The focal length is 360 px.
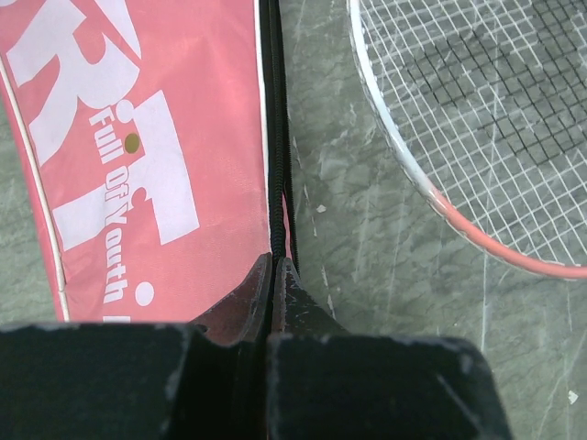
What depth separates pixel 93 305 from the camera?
0.191m

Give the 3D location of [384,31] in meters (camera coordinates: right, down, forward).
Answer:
(0.081, -0.168, 0.314)

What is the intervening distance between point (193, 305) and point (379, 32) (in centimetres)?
27.7

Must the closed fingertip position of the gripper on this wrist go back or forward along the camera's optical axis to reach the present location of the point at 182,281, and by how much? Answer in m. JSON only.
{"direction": "forward", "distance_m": 0.036}

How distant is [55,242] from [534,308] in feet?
1.146

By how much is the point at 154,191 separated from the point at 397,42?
249mm

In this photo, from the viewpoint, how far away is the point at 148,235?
19.2cm

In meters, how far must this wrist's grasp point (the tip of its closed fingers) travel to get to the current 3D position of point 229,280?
0.046

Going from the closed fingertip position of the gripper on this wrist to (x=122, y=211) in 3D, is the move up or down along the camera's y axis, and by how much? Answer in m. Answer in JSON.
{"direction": "up", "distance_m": 0.024}

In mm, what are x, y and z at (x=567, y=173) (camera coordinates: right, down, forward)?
(243, -43, 314)

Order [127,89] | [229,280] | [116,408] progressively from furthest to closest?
[127,89], [229,280], [116,408]

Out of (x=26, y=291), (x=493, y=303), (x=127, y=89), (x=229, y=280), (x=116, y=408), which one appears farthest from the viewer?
(x=493, y=303)

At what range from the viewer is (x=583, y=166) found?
1.044 ft

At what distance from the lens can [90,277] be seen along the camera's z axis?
19.7 centimetres

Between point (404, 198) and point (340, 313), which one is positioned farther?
point (404, 198)

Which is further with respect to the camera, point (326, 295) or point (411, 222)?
point (411, 222)

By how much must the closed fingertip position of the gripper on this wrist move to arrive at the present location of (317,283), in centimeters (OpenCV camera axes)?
(2.5, 2.7, 11.4)

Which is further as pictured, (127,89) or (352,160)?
(352,160)

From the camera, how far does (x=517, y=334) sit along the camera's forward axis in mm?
279

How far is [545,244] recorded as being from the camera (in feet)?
0.976

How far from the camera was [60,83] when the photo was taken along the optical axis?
21.4cm

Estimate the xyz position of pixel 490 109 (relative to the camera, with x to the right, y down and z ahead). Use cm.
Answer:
(17.5, -10.0, 31.5)

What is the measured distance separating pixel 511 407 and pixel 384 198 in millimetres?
184

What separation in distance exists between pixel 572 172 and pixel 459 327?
179 millimetres

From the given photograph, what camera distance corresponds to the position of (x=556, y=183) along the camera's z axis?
310 millimetres

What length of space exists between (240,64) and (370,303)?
0.612ft

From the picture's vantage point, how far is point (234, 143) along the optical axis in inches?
7.84
